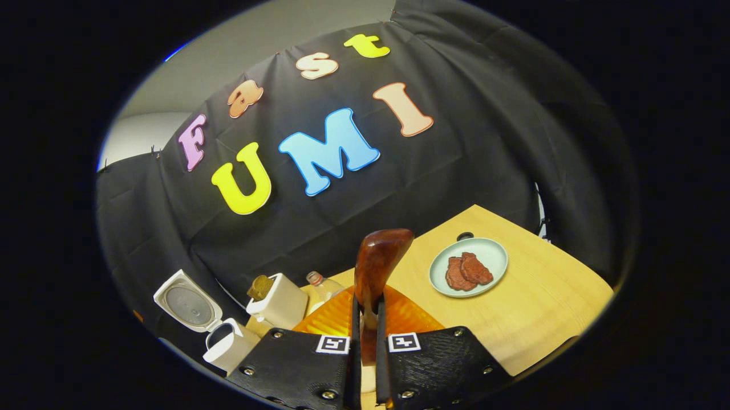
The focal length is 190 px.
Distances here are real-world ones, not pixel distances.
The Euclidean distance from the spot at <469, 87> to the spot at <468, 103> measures 3.9 inches.
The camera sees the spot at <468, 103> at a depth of 24.5 inches.
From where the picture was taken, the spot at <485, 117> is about 24.6 inches away.
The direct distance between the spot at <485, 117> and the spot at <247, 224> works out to 51.1 inches.
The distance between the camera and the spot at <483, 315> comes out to 9.8 inches.
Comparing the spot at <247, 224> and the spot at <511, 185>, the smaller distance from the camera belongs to the spot at <511, 185>.
